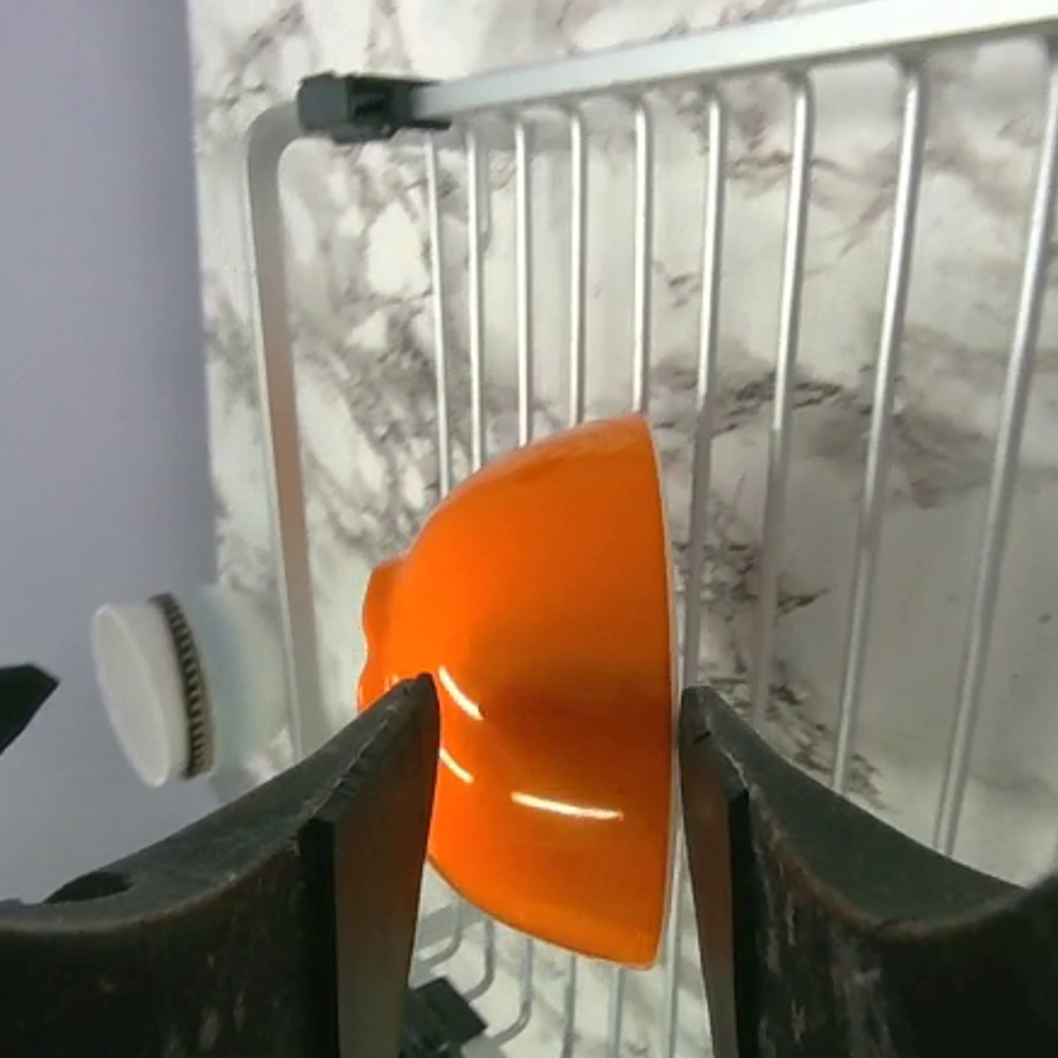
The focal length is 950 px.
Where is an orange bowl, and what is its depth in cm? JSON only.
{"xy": [527, 597], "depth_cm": 15.9}
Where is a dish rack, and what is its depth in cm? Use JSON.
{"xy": [667, 1039], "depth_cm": 34.6}
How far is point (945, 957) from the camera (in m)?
0.044
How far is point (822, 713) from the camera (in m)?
0.257
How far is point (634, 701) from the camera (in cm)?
15.1
